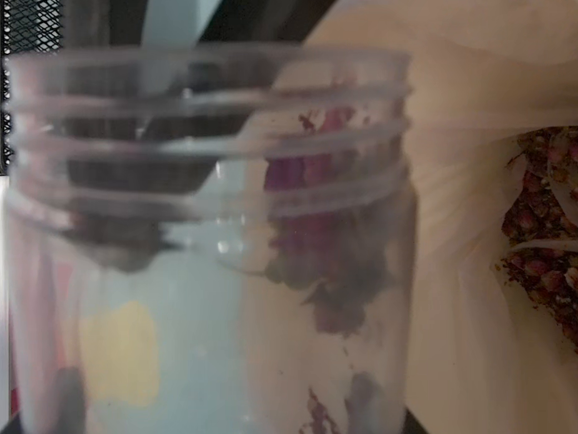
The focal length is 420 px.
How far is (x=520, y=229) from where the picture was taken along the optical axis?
0.374 m

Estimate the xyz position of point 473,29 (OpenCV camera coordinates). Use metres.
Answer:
(0.075, -0.074, 0.183)

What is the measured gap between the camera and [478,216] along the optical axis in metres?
0.343

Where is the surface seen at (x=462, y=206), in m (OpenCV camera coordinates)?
(0.124, -0.010, 0.339)

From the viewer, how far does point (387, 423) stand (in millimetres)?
69

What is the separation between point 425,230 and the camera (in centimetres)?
31.4

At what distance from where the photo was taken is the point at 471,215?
0.340 metres

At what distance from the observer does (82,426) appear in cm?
5.4

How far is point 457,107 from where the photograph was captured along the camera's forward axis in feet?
0.880

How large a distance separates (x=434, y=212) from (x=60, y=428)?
0.993ft

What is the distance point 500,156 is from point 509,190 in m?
0.025

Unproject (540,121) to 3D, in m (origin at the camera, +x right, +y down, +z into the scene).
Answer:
(0.155, -0.059, 0.292)

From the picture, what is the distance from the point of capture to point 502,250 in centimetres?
38.2

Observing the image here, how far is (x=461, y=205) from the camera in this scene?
1.116 ft

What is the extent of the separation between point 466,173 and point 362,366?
1.020ft
